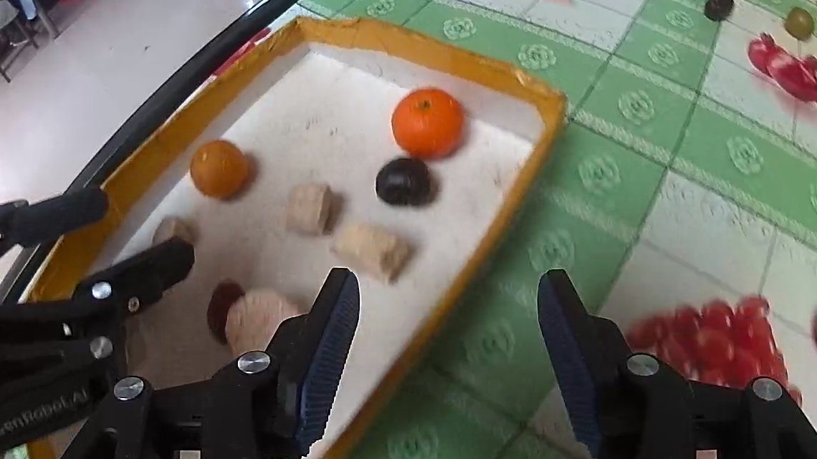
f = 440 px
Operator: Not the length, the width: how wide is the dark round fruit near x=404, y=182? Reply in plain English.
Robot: Roughly 0.026 m.
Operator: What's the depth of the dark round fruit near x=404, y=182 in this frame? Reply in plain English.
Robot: I'd estimate 0.195 m.
